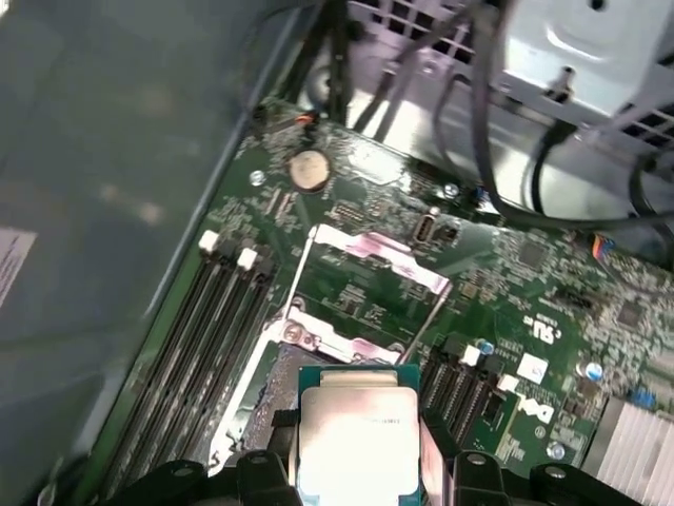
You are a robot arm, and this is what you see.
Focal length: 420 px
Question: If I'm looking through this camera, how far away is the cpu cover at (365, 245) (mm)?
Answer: 213 millimeters.

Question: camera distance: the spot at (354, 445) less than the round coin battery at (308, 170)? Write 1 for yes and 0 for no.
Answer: 1

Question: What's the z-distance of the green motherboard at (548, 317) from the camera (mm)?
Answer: 213 millimeters.

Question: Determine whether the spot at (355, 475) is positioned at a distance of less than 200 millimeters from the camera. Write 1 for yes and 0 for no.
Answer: 1

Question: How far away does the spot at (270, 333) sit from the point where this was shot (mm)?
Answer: 211 millimeters.

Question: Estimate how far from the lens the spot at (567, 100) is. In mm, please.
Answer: 139 millimeters.

